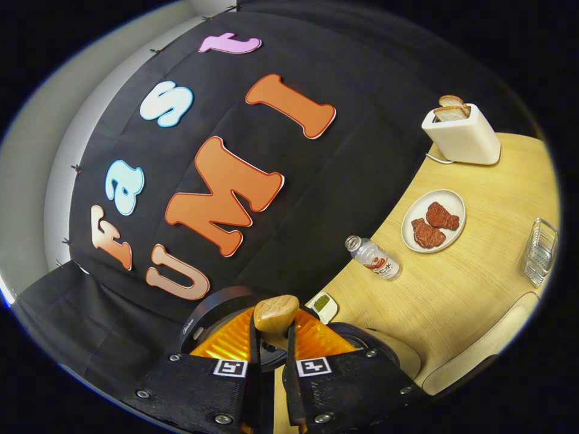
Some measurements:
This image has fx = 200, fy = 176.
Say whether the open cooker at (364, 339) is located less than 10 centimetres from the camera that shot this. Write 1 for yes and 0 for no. 0
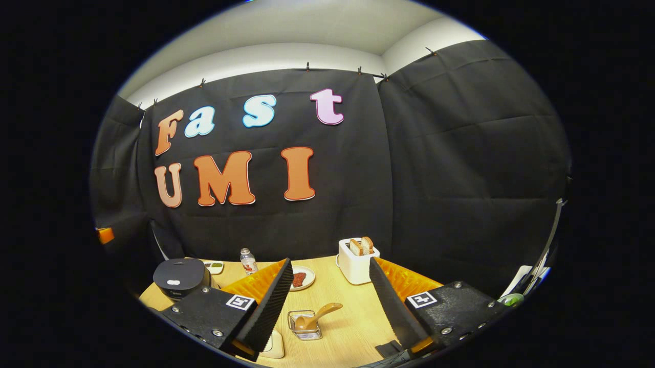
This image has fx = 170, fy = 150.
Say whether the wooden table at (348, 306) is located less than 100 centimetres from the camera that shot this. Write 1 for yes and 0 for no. 1
